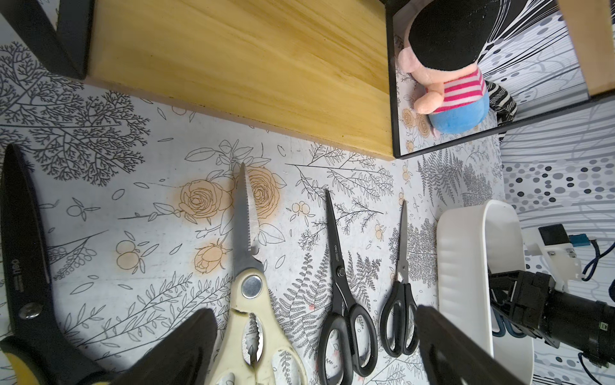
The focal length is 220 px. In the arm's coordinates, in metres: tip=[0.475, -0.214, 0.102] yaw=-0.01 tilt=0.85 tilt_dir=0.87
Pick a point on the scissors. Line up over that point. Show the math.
Scissors: at (340, 320)
Spot straight below the gripper: (250, 282)
Error right in the picture ≈ 0.087 m
Error up in the picture ≈ -0.043 m
Picture right, in the arm's axes = (cos(yaw), sin(yaw)) = (cos(-0.01), sin(-0.01)) = (1.000, -0.010)
Picture up, in the arm's axes = (-sin(yaw), cos(yaw)) = (0.010, 1.000)
Move = error right × picture right + error up × picture up = 0.087 × (1.000, -0.010) + (-0.043) × (0.010, 1.000) = (0.087, -0.044) m
New position = tip + move = (0.475, -0.214) + (0.087, -0.044) = (0.562, -0.258) m
Distance to move = √(0.087² + (-0.044)²) = 0.097 m
Already lined up (within 0.02 m)? 0.097 ≥ 0.02, so no
